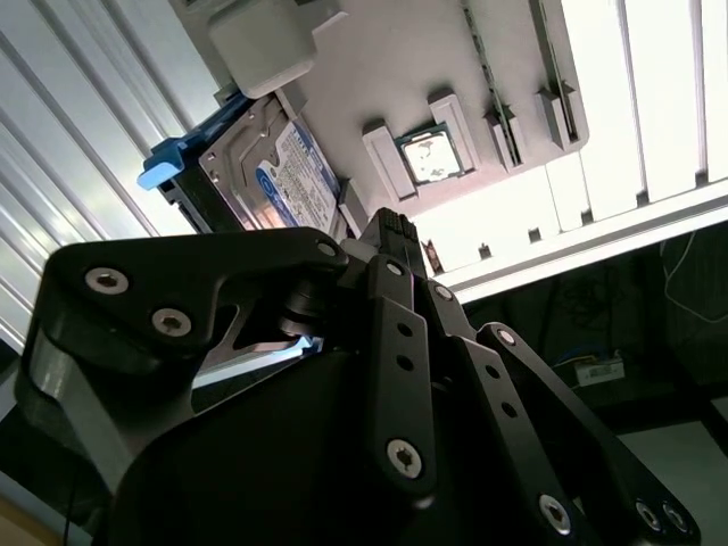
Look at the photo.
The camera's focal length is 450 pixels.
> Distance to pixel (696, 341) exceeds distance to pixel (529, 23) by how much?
121.3 centimetres, approximately.
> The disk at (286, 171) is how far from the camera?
About 23.5 centimetres.
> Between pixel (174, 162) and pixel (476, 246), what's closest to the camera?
The closer one is pixel (174, 162).
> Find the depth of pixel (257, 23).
About 14.7 centimetres.
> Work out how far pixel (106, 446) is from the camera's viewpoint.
It's about 6.6 centimetres away.
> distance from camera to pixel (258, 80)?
It's about 15.7 centimetres away.
